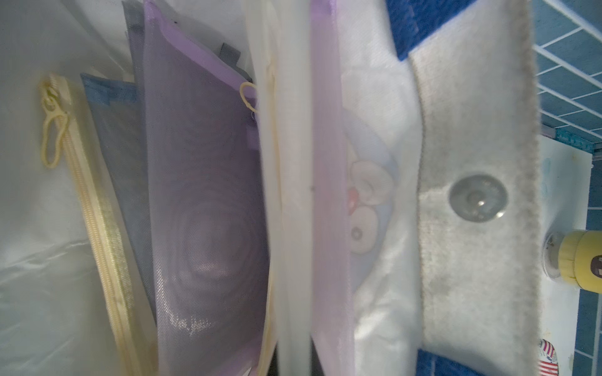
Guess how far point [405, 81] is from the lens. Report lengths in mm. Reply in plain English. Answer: The z-distance from the camera to point [405, 81] is 90 mm.
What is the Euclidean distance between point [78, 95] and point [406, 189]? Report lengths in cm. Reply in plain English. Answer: The 3D distance between point [78, 95] and point [406, 189] comes to 19.7 cm.
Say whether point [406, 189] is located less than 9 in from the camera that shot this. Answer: Yes.
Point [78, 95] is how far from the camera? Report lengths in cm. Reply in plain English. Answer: The distance from the camera to point [78, 95] is 13.1 cm.
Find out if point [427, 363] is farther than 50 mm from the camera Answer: Yes.
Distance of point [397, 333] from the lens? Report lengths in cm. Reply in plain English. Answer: The camera sees point [397, 333] at a depth of 10.0 cm.
